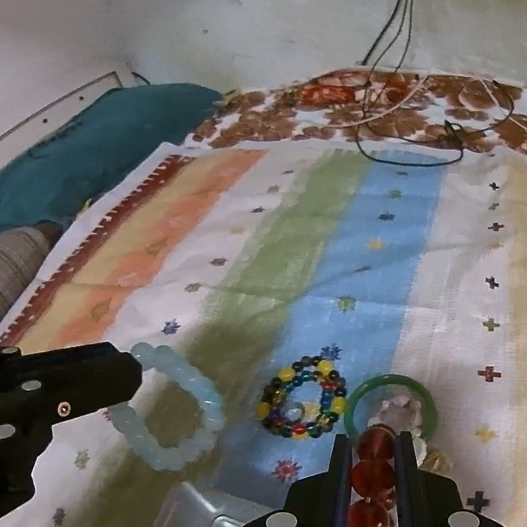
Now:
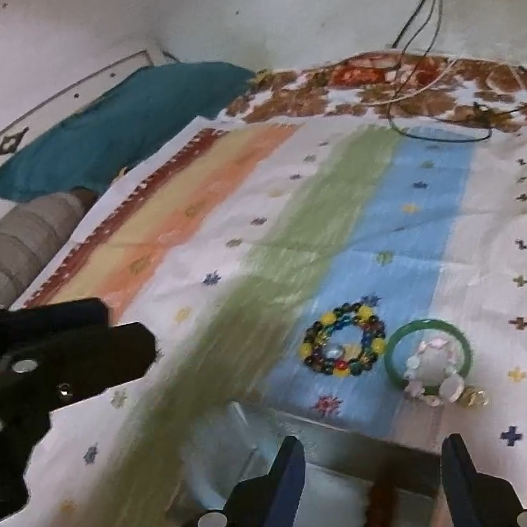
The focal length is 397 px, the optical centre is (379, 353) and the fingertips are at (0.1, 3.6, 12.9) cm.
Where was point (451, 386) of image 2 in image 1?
[414, 449]
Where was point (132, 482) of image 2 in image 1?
out of view
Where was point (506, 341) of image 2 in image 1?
[474, 396]
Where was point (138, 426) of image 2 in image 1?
[102, 490]
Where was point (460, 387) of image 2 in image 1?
[424, 451]
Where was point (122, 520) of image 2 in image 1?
out of view
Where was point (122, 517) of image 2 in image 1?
out of view
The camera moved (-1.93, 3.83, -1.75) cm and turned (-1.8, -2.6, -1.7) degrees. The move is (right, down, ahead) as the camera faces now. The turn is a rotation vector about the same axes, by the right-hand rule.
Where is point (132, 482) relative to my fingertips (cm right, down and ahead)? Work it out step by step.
Same point in image 1: out of view, so can't triangulate
Depth ≈ 26.0 cm
Right of the camera ≈ -19.7 cm
Down from the camera ≈ 10.3 cm
Offset = (right, down, depth) - fingertips = (-19.7, 10.3, 26.0) - (0.1, 3.6, 12.9) = (-19.8, 6.7, 13.1) cm
Would closing now pinch that exact spot? no
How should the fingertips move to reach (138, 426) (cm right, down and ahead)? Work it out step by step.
Same point in image 1: (102, 490)
Lens distortion: too large to triangulate
Depth ≈ 29.2 cm
Right of the camera ≈ -20.7 cm
Down from the camera ≈ 6.3 cm
Offset = (right, down, depth) - fingertips = (-20.7, 6.3, 29.2) - (0.1, 3.6, 12.9) = (-20.8, 2.7, 16.3) cm
Would closing now pinch that exact spot? no
